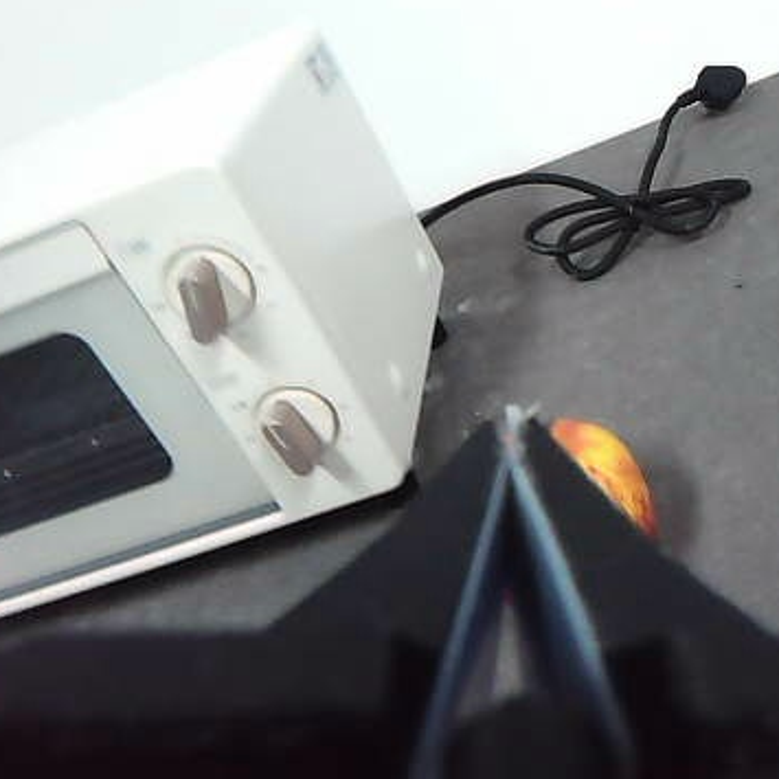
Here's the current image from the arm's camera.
How much reach is still needed along the approach axis to get level with the oven at (x=104, y=345)? Answer in a sentence.
Answer:
In the pointing direction, the distance still to close between the jaws and the oven at (x=104, y=345) is 0.268 m.
What's the left-right separation from the fingertips to the oven at (x=104, y=345)? Answer in a sentence.
Answer:
The left-right offset of the oven at (x=104, y=345) with respect to the end effector is 0.175 m to the left.
